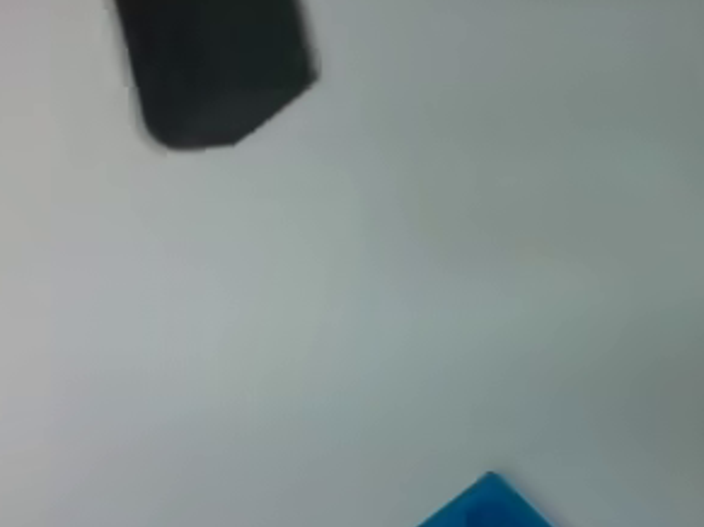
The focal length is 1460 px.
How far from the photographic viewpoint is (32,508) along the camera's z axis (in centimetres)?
24.6

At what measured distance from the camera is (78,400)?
25.8 cm

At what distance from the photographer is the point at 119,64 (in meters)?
0.306

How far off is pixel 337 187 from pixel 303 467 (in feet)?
0.199

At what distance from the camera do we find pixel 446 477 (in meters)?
0.241

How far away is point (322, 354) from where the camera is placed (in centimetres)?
25.8

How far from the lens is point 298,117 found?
0.292 metres

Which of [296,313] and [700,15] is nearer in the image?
[296,313]

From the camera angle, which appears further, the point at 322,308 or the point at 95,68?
the point at 95,68

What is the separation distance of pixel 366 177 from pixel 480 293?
0.115 ft

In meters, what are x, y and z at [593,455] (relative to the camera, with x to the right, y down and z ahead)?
(0.040, 0.032, 0.240)

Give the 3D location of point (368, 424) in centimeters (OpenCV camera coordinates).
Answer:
(0.3, 2.7, 24.9)

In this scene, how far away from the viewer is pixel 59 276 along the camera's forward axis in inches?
10.82

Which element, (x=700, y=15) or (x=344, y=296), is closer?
(x=344, y=296)

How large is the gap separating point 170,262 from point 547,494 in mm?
84

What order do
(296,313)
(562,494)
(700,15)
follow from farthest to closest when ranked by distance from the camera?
(700,15) > (296,313) > (562,494)

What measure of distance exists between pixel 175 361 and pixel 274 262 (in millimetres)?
26

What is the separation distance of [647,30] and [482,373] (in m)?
0.089

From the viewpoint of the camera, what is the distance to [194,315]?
0.266m

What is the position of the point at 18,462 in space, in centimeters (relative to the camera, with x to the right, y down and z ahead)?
(-5.5, 3.3, 25.1)

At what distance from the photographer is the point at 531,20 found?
302mm

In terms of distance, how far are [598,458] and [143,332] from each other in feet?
0.274

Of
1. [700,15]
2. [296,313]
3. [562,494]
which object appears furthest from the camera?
[700,15]
